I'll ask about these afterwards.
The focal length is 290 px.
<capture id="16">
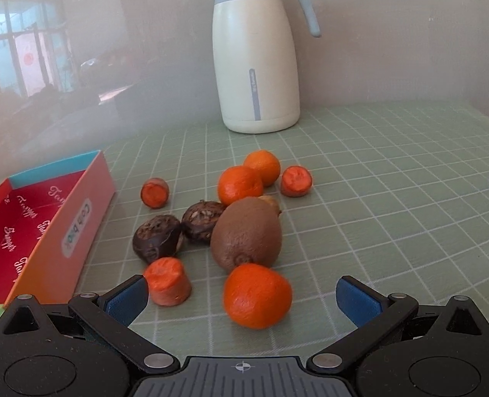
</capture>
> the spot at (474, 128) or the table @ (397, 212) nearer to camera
table @ (397, 212)
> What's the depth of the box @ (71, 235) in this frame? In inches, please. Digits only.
8.3
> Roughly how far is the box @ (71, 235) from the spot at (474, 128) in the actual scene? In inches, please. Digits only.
24.1
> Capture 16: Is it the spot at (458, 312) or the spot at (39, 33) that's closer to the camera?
spot at (458, 312)
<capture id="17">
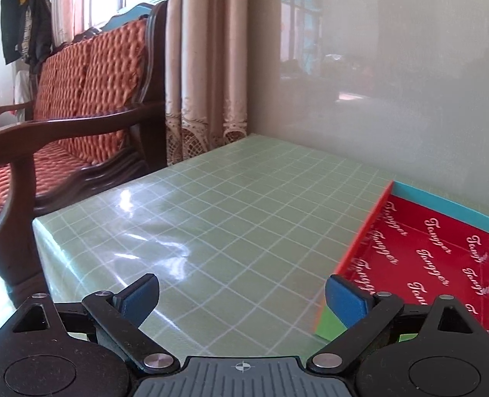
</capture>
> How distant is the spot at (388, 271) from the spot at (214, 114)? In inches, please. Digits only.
22.4
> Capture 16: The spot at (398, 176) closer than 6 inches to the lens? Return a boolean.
false
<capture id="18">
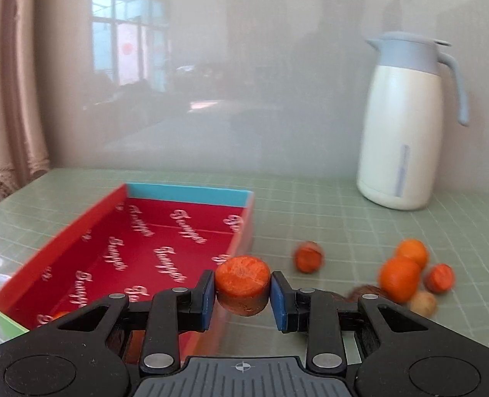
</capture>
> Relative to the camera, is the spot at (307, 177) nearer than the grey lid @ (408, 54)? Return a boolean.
false
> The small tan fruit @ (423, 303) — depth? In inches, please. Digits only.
7.8
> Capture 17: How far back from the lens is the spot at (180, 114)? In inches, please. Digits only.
27.0
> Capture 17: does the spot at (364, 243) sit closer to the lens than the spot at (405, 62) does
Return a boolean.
true
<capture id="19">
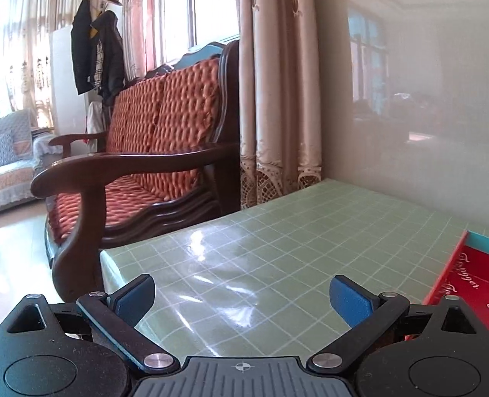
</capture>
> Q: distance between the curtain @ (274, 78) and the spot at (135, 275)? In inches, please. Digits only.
20.9
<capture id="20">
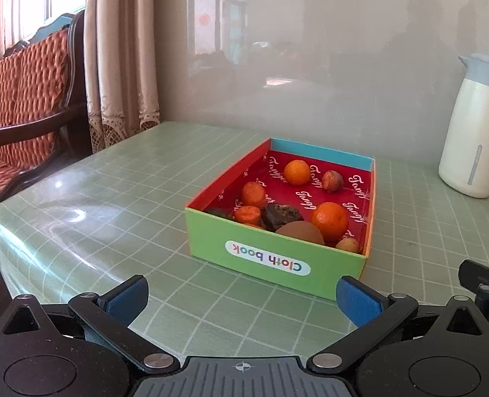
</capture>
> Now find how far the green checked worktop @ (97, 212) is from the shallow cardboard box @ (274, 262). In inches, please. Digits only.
9.8
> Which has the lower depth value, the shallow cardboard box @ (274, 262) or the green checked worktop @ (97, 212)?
shallow cardboard box
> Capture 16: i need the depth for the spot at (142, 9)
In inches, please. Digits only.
16.4
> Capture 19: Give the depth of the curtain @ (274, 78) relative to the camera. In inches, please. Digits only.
25.1
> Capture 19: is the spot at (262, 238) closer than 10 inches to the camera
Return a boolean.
false
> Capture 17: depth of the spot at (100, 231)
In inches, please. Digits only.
12.6
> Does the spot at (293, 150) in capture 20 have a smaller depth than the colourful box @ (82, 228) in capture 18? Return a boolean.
false
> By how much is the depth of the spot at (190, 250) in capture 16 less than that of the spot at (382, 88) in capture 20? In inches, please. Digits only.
11.8
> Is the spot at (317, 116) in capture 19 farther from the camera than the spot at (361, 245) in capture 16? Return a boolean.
true
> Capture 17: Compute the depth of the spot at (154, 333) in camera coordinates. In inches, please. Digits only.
8.0
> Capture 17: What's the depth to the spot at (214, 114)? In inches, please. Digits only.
27.8
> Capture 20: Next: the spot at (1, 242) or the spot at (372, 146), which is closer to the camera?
spot at (1, 242)
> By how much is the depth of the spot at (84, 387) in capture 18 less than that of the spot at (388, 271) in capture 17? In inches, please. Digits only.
9.1
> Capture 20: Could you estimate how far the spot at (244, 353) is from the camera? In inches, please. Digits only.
7.4
